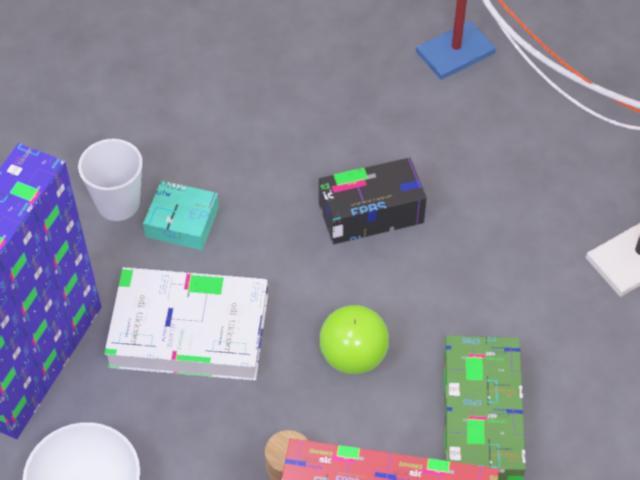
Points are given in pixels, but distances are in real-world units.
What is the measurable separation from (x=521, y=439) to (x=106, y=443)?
471 millimetres

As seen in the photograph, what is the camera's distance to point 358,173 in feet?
5.806

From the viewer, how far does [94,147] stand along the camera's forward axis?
1.762 m

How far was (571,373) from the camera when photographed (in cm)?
167.4

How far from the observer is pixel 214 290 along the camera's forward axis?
1700mm

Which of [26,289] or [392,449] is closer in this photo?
[26,289]

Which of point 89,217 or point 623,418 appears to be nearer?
point 623,418

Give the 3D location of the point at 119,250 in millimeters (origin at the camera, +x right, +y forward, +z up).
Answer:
(-254, 1773, -13)

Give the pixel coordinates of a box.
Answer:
(371, 200)

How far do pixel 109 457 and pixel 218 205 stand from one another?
376 mm

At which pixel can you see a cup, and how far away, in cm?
(111,172), 180.4 cm

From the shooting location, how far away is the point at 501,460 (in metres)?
1.569

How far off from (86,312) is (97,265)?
0.308ft

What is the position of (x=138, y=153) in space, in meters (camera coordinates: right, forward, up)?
(-0.227, 1.753, 0.108)

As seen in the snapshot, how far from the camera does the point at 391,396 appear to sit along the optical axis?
165.7 cm

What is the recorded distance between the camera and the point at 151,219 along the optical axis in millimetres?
1761

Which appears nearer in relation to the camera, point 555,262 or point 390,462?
point 390,462

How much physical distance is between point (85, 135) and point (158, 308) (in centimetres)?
31.6

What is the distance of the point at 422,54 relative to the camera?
194.1 cm
